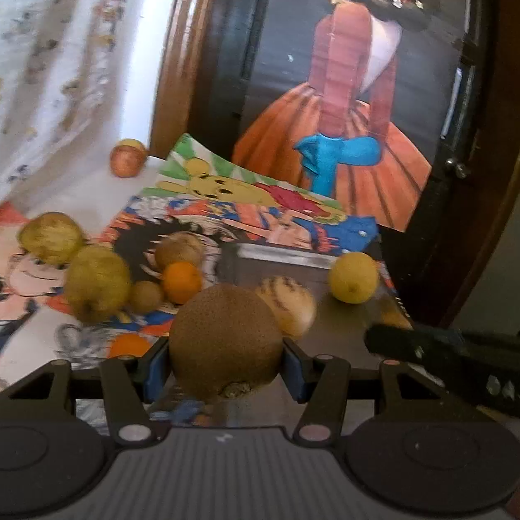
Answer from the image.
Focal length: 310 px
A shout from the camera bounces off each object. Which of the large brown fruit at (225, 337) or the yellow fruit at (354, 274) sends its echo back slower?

The yellow fruit.

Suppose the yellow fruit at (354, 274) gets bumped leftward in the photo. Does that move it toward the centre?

Yes.

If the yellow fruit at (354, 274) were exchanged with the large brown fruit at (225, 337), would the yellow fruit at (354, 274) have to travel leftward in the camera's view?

Yes.

